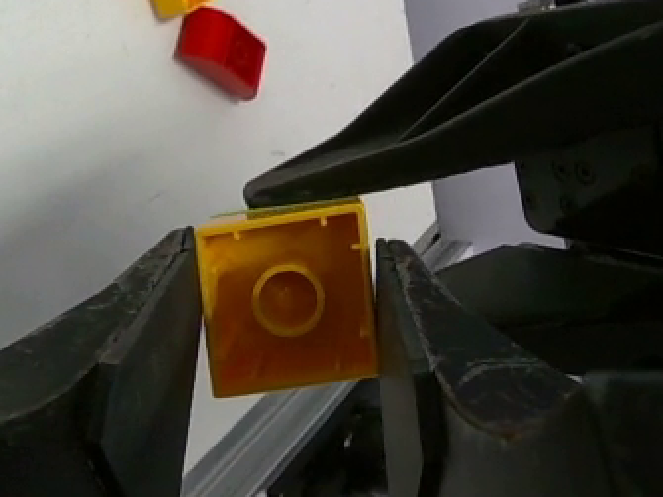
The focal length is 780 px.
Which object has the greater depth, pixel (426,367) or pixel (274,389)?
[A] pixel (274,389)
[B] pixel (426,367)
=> A
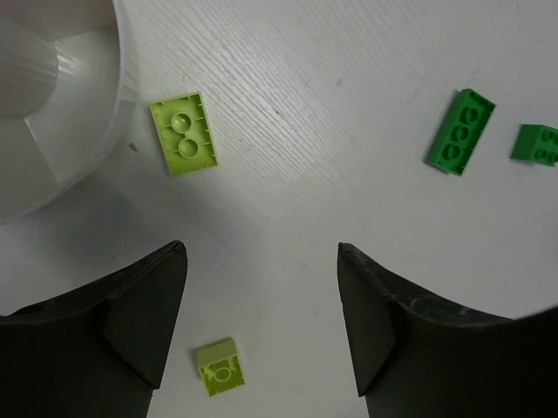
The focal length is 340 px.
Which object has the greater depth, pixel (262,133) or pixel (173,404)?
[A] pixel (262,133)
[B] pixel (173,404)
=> B
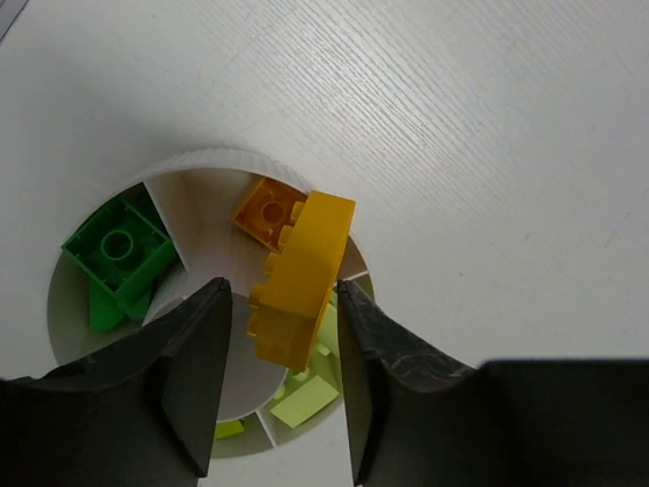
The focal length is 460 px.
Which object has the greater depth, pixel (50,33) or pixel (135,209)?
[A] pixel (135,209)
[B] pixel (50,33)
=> B
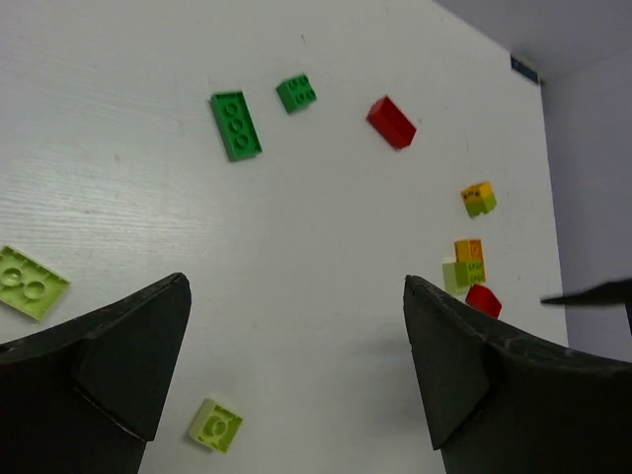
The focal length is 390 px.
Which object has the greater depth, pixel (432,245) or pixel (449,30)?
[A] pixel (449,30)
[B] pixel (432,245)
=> A
